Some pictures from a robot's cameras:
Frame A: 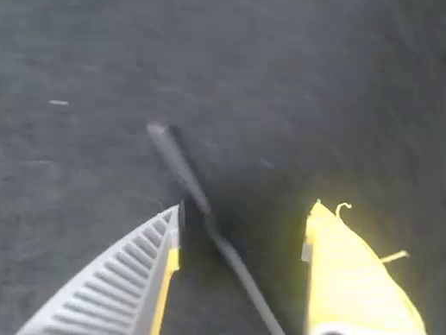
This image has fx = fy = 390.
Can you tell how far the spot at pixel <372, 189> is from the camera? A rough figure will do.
approx. 5 in

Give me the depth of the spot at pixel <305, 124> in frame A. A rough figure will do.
approx. 5 in

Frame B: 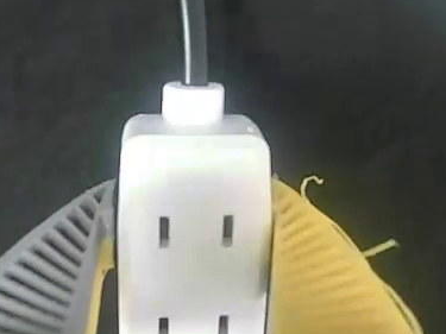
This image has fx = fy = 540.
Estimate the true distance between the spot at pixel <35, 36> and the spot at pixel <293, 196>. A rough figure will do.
approx. 3 in

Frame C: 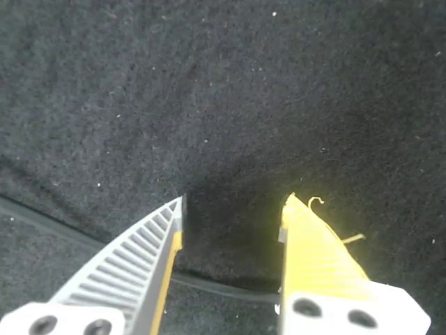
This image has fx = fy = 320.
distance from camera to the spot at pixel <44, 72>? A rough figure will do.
approx. 4 in

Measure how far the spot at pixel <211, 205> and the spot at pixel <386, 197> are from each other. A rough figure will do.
approx. 3 in

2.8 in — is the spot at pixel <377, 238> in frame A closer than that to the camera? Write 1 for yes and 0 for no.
0

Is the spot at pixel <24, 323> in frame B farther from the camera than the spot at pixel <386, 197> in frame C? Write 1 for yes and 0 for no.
0

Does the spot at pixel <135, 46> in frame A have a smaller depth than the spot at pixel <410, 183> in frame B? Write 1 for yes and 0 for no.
1

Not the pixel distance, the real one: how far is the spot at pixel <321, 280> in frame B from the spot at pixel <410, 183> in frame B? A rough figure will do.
approx. 2 in

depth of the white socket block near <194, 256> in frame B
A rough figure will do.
approx. 4 in

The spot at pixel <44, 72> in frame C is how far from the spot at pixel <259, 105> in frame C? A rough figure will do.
approx. 3 in

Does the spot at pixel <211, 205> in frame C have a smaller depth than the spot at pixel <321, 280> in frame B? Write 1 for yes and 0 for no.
0

